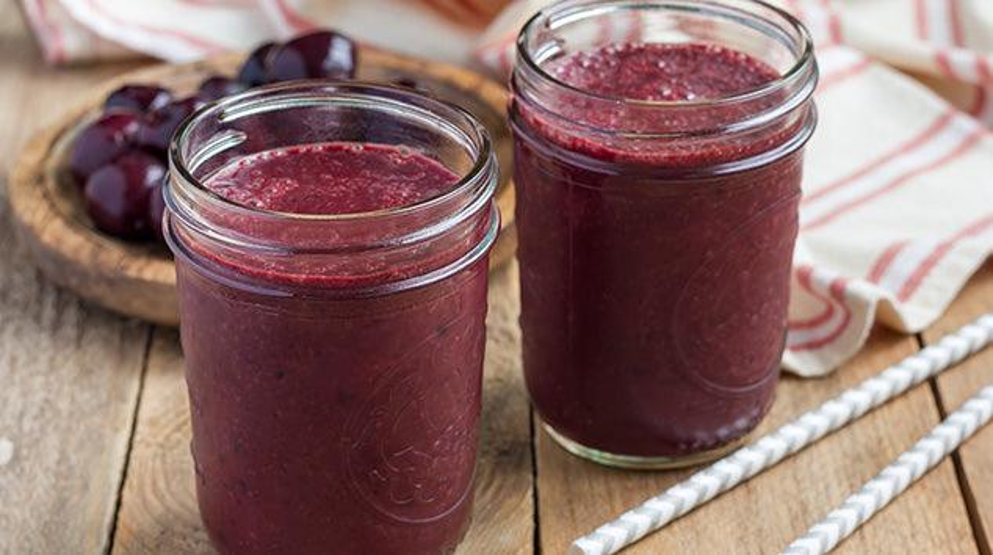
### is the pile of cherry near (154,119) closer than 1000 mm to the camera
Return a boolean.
True

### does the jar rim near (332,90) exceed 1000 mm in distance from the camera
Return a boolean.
False

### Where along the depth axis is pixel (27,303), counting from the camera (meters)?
Approximately 0.695 m.

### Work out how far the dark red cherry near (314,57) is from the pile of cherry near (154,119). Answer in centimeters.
Approximately 4.8 cm.

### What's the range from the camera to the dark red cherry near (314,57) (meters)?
Approximately 0.716 m.

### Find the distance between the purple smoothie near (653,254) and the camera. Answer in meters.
Approximately 0.587 m.

